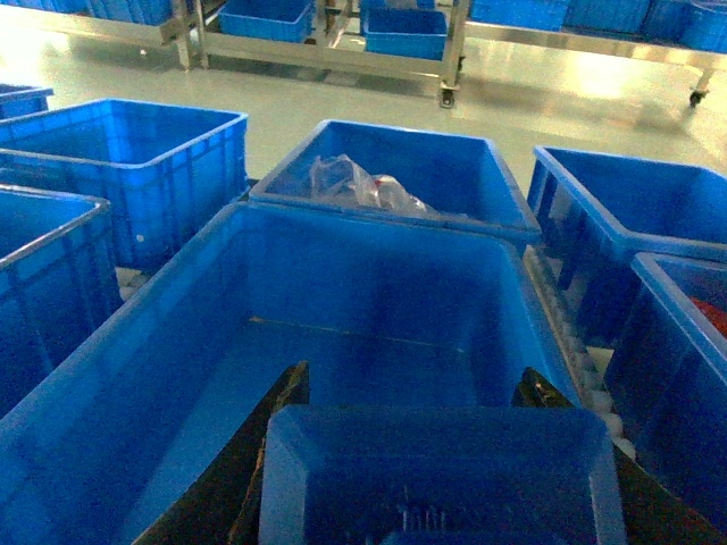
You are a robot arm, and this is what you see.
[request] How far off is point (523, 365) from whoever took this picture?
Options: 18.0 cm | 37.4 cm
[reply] 37.4 cm
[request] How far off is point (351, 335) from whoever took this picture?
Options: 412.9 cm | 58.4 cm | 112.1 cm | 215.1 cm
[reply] 58.4 cm
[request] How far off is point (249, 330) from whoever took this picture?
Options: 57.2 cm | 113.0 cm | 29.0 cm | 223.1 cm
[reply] 57.2 cm
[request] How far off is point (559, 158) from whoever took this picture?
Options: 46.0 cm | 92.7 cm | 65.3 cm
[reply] 92.7 cm
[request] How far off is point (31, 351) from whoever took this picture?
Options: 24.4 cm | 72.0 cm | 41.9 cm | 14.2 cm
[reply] 41.9 cm
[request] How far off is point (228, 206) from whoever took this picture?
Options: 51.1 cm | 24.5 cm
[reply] 51.1 cm
